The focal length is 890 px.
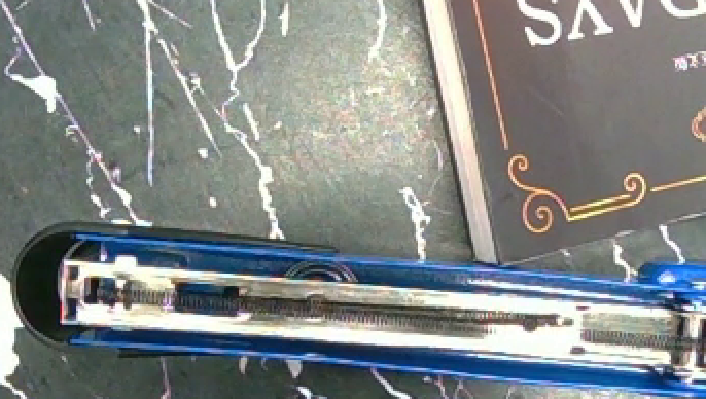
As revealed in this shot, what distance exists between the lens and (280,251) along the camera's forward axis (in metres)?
0.189

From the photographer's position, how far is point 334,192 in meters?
0.210

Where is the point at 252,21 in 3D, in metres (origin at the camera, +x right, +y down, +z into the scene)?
(-0.022, -0.039, 0.210)

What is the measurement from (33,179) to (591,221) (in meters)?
0.126

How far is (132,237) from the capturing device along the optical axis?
19.3 centimetres

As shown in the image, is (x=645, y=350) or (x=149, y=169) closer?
(x=645, y=350)

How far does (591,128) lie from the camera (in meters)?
0.194

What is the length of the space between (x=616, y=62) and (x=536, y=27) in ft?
0.065

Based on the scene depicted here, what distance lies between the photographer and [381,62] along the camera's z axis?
0.210 metres

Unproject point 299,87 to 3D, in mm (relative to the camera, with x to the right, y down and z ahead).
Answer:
(-12, -25, 210)

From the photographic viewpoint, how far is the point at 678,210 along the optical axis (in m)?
0.198

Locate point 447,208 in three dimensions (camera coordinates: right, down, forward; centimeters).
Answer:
(2.3, 0.3, 21.0)

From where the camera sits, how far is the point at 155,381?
210 mm

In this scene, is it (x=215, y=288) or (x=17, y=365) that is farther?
(x=17, y=365)

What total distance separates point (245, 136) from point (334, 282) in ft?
0.144

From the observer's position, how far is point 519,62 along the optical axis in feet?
0.625

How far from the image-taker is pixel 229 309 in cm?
18.8

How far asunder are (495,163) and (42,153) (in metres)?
0.103

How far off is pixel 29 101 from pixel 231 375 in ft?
0.253

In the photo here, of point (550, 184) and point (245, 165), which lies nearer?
point (550, 184)

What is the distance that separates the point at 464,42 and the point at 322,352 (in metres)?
0.071
